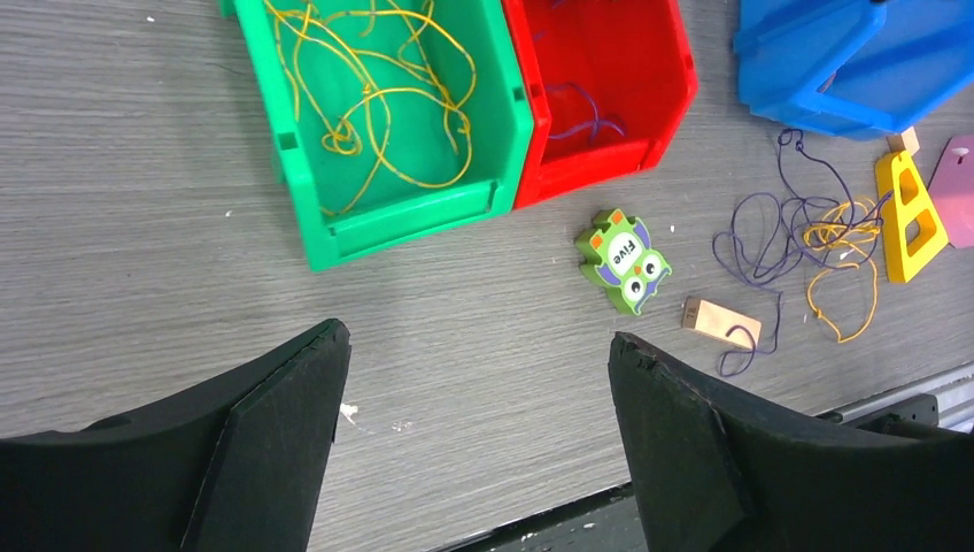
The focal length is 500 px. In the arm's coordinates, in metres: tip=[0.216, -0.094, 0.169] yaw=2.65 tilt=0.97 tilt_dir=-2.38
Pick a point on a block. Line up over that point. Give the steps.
Block: at (708, 319)
Spot straight below the gripper: (368, 315)
Offset right in the image ≈ 0.263 m
Offset up in the image ≈ -0.007 m
Image right, in the arm's axes = (cos(yaw), sin(yaw)) = (cos(2.65), sin(2.65)) = (-0.882, 0.472)
Image up, in the arm's axes = (-sin(yaw), cos(yaw)) = (-0.472, -0.882)
Move = offset right · image right + offset up · image up = 0.263 · (-0.882, 0.472) + (-0.007) · (-0.472, -0.882) = (-0.229, 0.130) m
New position = tip + move = (0.216, -0.094) + (-0.229, 0.130) = (-0.013, 0.036) m
Distance to move = √((-0.229)² + 0.130²) = 0.263 m
Lined up before moving (within 0.02 m)? 0.263 ≥ 0.02, so no
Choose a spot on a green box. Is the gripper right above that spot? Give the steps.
Green box: at (403, 212)
Spot straight below the gripper: (368, 315)
Offset right in the image ≈ 0.007 m
Offset up in the image ≈ 0.055 m
Image right, in the arm's axes = (cos(yaw), sin(yaw)) = (cos(2.65), sin(2.65)) = (-0.882, 0.472)
Image up, in the arm's axes = (-sin(yaw), cos(yaw)) = (-0.472, -0.882)
Move = offset right · image right + offset up · image up = 0.007 · (-0.882, 0.472) + 0.055 · (-0.472, -0.882) = (-0.032, -0.045) m
New position = tip + move = (0.216, -0.094) + (-0.032, -0.045) = (0.184, -0.139) m
Distance to move = √((-0.032)² + (-0.045)²) = 0.055 m
Lined up (within 0.02 m)? 0.055 ≥ 0.02, so no
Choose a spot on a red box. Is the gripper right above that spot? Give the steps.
Red box: at (603, 48)
Spot straight below the gripper: (368, 315)
Offset right in the image ≈ 0.154 m
Offset up in the image ≈ 0.183 m
Image right, in the arm's axes = (cos(yaw), sin(yaw)) = (cos(2.65), sin(2.65)) = (-0.882, 0.472)
Image up, in the arm's axes = (-sin(yaw), cos(yaw)) = (-0.472, -0.882)
Move = offset right · image right + offset up · image up = 0.154 · (-0.882, 0.472) + 0.183 · (-0.472, -0.882) = (-0.222, -0.089) m
New position = tip + move = (0.216, -0.094) + (-0.222, -0.089) = (-0.006, -0.183) m
Distance to move = √((-0.222)² + (-0.089)²) = 0.239 m
Lined up (within 0.02 m)? 0.239 ≥ 0.02, so no
